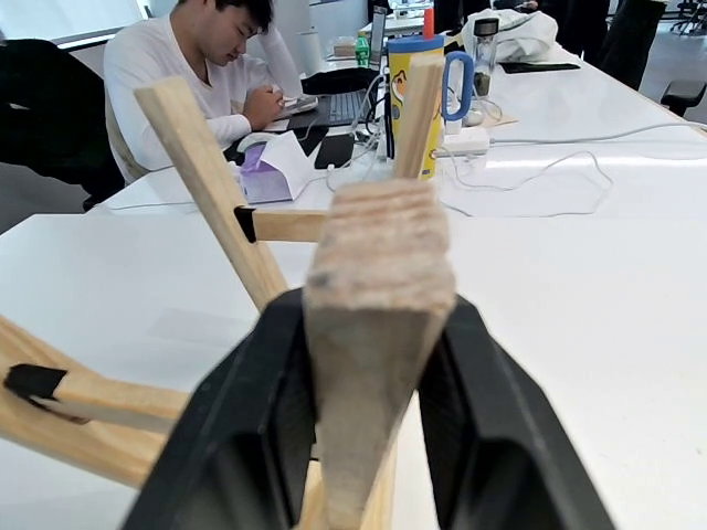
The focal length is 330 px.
farther from camera (the spot at column 289, row 515 vs the spot at column 487, row 284) = spot at column 487, row 284
the spot at column 676, row 436 to the spot at column 482, row 346 straight line (centimeters) = 25.7
distance from camera to the spot at column 233, row 24 (centimeters) = 83.5
the spot at column 676, row 436 camera depth (centimeters) = 21.6
